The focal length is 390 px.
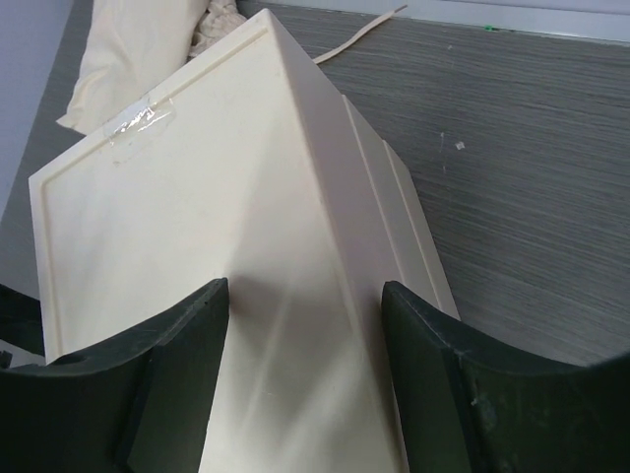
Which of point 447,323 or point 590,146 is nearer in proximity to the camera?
point 447,323

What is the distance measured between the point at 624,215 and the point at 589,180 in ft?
0.115

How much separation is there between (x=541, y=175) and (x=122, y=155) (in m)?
0.308

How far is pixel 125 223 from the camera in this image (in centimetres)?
18.1

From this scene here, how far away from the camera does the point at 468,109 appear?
34.5cm

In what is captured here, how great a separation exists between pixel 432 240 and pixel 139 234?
0.249 m

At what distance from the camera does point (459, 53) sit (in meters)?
0.353

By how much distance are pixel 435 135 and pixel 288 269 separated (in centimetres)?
27.1

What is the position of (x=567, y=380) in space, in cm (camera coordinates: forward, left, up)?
(4.3, -2.9, -1.6)

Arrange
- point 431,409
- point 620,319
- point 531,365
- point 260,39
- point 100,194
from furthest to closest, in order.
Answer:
point 620,319, point 100,194, point 260,39, point 431,409, point 531,365

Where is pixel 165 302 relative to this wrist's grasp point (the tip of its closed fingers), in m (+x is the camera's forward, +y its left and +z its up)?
(0.015, 0.059, -0.008)

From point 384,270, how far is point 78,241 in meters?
0.153

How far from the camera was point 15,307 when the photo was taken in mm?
209

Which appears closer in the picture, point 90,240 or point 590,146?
point 90,240

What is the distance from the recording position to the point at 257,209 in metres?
0.149

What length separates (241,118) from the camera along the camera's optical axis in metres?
0.157

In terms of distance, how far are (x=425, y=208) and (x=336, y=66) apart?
0.604 feet

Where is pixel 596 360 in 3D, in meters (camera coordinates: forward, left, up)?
(0.285, -0.213, -0.089)

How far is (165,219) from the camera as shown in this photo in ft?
0.556

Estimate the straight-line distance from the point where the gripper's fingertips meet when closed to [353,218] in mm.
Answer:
34

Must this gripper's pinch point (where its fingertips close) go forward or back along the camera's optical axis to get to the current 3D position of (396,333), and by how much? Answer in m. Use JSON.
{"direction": "back", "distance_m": 0.025}

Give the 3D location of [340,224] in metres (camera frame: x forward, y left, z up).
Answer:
(0.140, -0.011, 0.006)

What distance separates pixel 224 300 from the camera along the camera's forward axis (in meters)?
0.143

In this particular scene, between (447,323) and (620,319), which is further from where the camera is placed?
(620,319)

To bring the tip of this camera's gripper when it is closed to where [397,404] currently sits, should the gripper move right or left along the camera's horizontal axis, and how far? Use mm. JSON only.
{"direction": "right", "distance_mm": 30}

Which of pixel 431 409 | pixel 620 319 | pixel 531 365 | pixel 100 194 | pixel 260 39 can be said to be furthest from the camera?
pixel 620 319

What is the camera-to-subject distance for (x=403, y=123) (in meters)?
0.371
